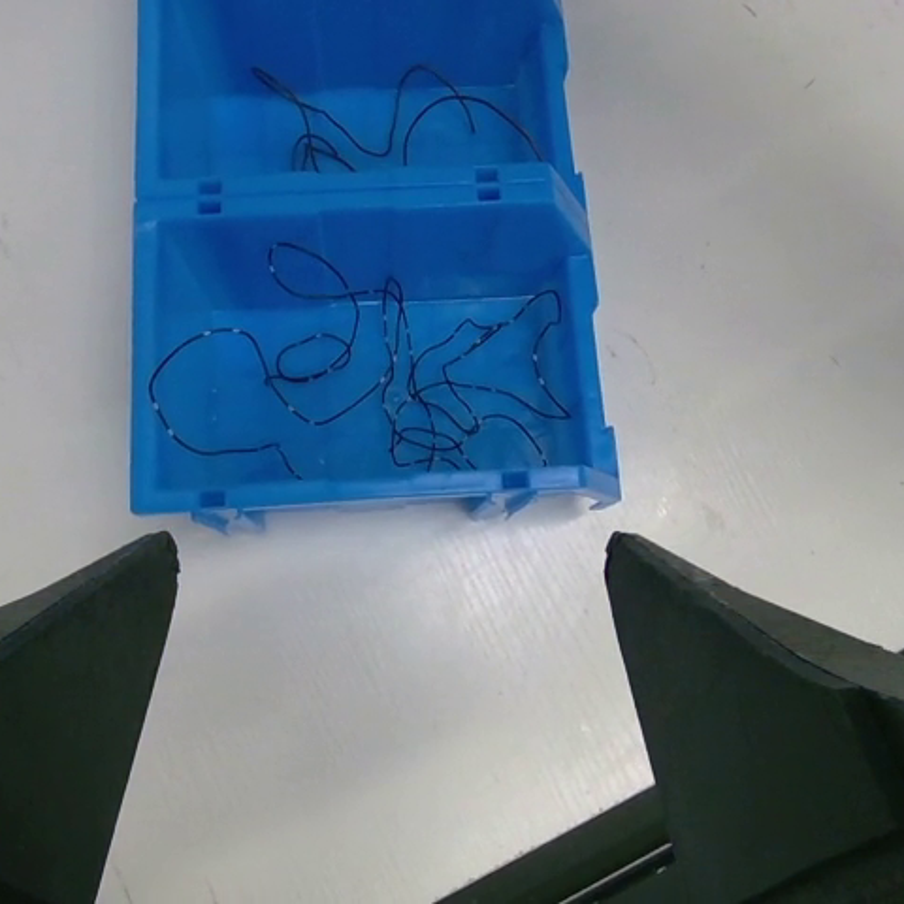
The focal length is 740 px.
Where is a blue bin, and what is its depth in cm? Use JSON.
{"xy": [257, 419], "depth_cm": 44.0}
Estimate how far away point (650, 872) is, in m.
0.40
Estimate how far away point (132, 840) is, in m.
0.40
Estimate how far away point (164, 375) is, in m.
0.35
